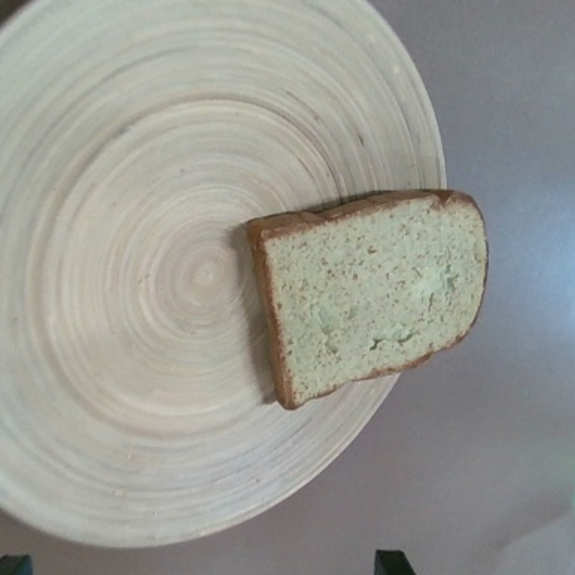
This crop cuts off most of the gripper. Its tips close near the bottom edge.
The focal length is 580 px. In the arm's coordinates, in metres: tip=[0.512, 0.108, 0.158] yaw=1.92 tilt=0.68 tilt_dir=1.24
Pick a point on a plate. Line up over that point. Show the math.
Plate: at (81, 321)
Going straight down, the gripper lands at: (56, 355)
Offset right in the picture ≈ 0.015 m
Offset up in the picture ≈ 0.012 m
Picture right, in the arm's axes = (cos(yaw), sin(yaw)) = (cos(1.92), sin(1.92)) = (-0.342, 0.940)
Picture up, in the arm's axes = (-sin(yaw), cos(yaw)) = (-0.940, -0.342)
Move = offset right · picture right + offset up · picture up = 0.015 · (-0.342, 0.940) + 0.012 · (-0.940, -0.342) = (-0.016, 0.010) m
Target = tip + move = (0.512, 0.108) + (-0.016, 0.010) = (0.496, 0.118) m
Length of the move = √((-0.016)² + 0.010²) = 0.019 m
Lined up before the move (within 0.02 m)? 0.019 < 0.02, so yes
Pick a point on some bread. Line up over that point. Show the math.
Bread: at (373, 283)
Going straight down, the gripper lands at: (56, 355)
Offset right in the picture ≈ 0.176 m
Offset up in the picture ≈ 0.005 m
Picture right, in the arm's axes = (cos(yaw), sin(yaw)) = (cos(1.92), sin(1.92)) = (-0.342, 0.940)
Picture up, in the arm's axes = (-sin(yaw), cos(yaw)) = (-0.940, -0.342)
Move = offset right · picture right + offset up · picture up = 0.176 · (-0.342, 0.940) + 0.005 · (-0.940, -0.342) = (-0.065, 0.164) m
Target = tip + move = (0.512, 0.108) + (-0.065, 0.164) = (0.447, 0.272) m
Length of the move = √((-0.065)² + 0.164²) = 0.176 m
Lined up before the move (within 0.02 m)? 0.176 ≥ 0.02, so no
